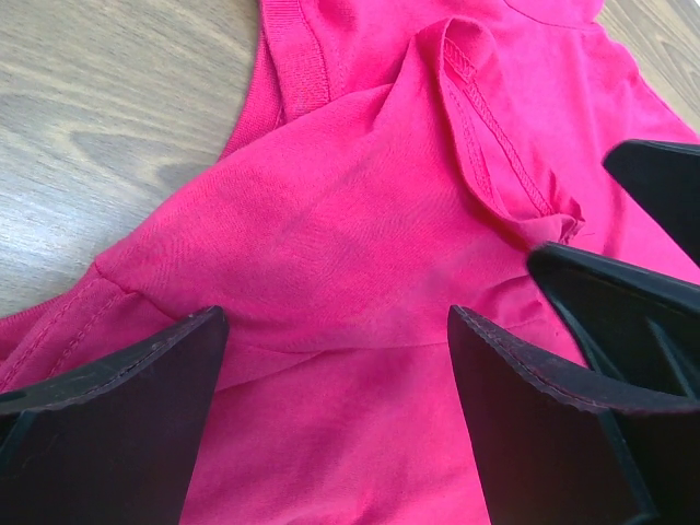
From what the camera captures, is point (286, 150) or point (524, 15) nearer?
point (286, 150)

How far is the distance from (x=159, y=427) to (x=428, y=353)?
0.132m

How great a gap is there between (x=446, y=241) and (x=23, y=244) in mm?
163

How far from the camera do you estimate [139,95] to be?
0.149 metres

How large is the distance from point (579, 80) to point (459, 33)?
0.120 meters

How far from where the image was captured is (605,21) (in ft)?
0.949

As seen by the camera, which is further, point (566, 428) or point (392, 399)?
point (392, 399)

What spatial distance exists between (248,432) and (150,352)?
7.3cm

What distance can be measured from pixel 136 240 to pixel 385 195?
0.099 m

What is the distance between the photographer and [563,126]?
261mm

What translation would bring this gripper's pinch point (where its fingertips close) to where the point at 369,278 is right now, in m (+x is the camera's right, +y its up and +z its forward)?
(0.013, 0.012, 0.032)

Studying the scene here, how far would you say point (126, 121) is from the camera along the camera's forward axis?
147 mm

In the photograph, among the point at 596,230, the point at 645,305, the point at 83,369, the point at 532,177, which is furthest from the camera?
the point at 596,230

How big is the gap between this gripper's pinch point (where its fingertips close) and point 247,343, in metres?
0.037

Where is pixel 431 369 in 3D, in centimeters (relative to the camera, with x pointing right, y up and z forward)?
(3.7, -4.8, 20.4)

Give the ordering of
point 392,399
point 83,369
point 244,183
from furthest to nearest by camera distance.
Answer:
point 392,399
point 244,183
point 83,369

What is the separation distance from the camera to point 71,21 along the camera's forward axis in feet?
0.458

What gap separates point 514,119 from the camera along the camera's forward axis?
0.233 metres

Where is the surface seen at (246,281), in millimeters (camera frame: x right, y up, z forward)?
(-38, -5, 154)

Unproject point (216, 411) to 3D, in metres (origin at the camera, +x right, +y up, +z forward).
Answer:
(-0.050, -0.052, 0.156)

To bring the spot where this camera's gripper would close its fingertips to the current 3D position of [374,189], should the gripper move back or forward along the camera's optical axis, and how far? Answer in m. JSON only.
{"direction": "forward", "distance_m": 0.030}

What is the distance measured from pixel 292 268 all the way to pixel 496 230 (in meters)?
0.110

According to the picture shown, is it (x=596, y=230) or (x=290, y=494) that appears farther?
(x=596, y=230)

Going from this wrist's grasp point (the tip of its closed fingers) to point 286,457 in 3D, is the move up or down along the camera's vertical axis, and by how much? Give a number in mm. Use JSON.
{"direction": "down", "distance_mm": 57}

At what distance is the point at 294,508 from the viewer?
0.165 meters

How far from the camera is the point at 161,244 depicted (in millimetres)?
134

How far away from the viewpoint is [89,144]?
0.463ft
